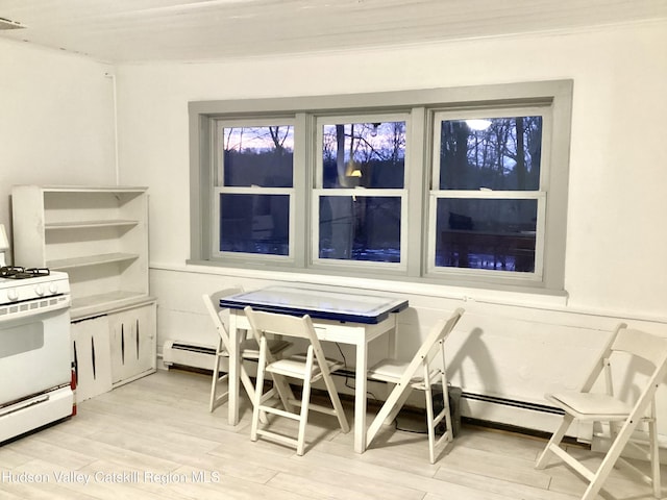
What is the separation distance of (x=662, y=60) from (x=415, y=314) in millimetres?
2027

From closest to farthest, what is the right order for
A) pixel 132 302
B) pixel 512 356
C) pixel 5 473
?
pixel 5 473 → pixel 512 356 → pixel 132 302

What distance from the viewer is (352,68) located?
3.94 metres

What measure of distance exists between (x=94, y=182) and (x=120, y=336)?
124 cm

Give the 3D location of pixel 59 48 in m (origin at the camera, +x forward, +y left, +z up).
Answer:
(4.18, 1.97, 1.45)

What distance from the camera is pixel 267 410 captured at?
3355 mm

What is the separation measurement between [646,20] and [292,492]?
3105mm

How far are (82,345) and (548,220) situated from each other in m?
3.18

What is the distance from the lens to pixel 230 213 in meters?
4.70

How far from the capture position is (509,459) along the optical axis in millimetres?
3264

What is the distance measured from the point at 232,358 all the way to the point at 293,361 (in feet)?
1.37

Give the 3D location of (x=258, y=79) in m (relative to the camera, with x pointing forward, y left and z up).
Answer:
(4.27, 0.55, 1.25)

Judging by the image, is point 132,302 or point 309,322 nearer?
point 309,322

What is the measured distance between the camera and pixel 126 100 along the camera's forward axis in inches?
185

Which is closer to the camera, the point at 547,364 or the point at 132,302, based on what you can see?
the point at 547,364

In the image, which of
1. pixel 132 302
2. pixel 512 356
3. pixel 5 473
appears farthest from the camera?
pixel 132 302

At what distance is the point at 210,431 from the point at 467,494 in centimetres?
158

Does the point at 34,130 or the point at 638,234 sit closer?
the point at 638,234

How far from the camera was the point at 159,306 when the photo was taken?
4766 millimetres

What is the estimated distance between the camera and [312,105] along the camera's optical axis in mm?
4086

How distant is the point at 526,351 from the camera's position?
3545mm

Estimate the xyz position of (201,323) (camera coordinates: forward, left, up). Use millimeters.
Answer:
(4598, 1042, -581)

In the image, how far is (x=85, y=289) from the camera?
4484 mm
